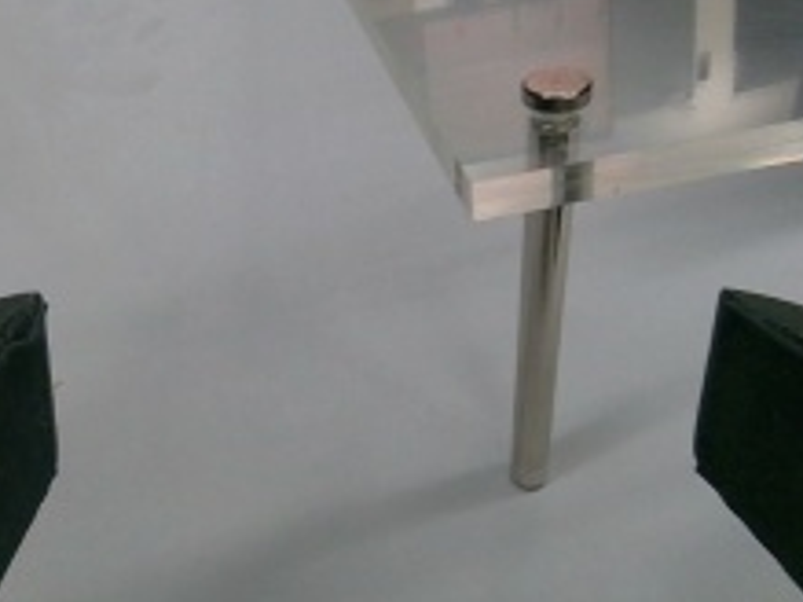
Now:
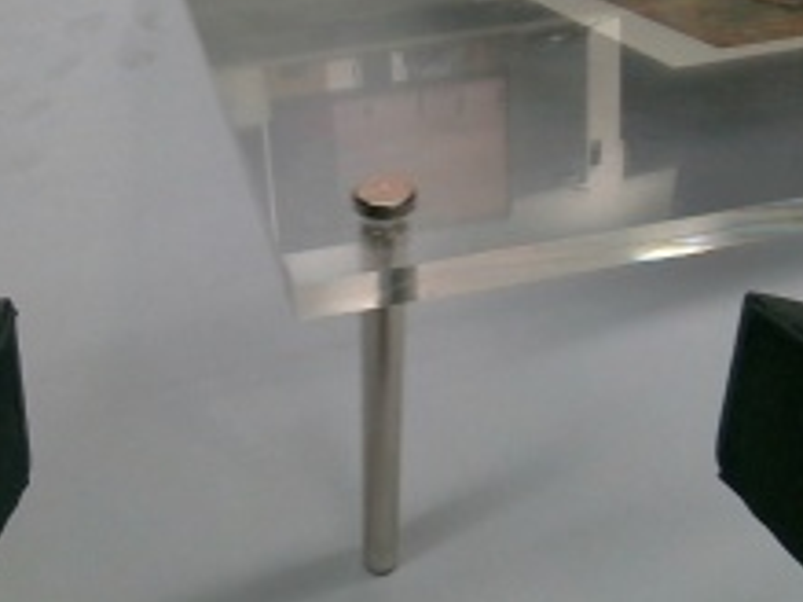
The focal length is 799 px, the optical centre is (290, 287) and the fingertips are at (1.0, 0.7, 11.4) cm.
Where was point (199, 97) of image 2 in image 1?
[320, 7]
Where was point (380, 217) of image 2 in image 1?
[552, 110]
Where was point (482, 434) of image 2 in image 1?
[631, 349]
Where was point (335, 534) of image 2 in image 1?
[481, 449]
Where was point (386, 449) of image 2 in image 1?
[543, 360]
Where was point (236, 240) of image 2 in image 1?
[361, 155]
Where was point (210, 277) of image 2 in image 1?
[337, 193]
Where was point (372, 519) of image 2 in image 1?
[522, 433]
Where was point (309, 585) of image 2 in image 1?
[454, 500]
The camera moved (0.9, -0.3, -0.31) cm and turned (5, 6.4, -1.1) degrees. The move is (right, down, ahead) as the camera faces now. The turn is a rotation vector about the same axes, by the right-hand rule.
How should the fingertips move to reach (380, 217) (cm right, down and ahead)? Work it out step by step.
Match in image 1: (552, 110)
Lens distortion: small
Corrected for the turn = (552, 110) rotated by (-5, -6.4, 1.1) degrees = (456, 190)
Disparity in x = 456 - 380 = 76 px
Pixels from centre = 456 - 290 = 166 px
Depth = (focal length * move right - pixels from centre * move ahead) / disparity = (799 * 0.9 - 166 * (-0.31)) / 76 = (719.1 - (-51.46)) / 76 = 770.56 / 76 = 10.1 cm
Right of the camera = (x - centre x) * depth / focal length = (380 - 290) * 10.1 / 799 = 1.1 cm
Down from the camera = (y - centre y) * depth / focal length = (217 - 287) * 10.1 / 799 = -0.9 cm
Offset = (right, down, depth) - fingertips = (1.1, -0.9, 10.1) - (1.0, 0.7, 11.4) = (0.1, -1.6, -1.3) cm
Between the fingers? no
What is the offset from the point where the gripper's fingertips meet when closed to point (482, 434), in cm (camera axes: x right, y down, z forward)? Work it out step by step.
Match in image 1: (631, 349)
Lens distortion: small
Corrected for the turn = (631, 349) rotated by (-5, -6.4, 1.1) degrees = (531, 421)
Disparity in x = 531 - 482 = 49 px
Pixels from centre = 531 - 290 = 241 px
Depth = (focal length * move right - pixels from centre * move ahead) / disparity = (799 * 0.9 - 241 * (-0.31)) / 49 = (719.1 - (-74.71)) / 49 = 793.81 / 49 = 16.2 cm
Right of the camera = (x - centre x) * depth / focal length = (482 - 290) * 16.2 / 799 = 3.9 cm
Down from the camera = (y - centre y) * depth / focal length = (434 - 287) * 16.2 / 799 = 3.0 cm
Offset = (right, down, depth) - fingertips = (3.9, 3.0, 16.2) - (1.0, 0.7, 11.4) = (2.9, 2.3, 4.8) cm
Between the fingers? no
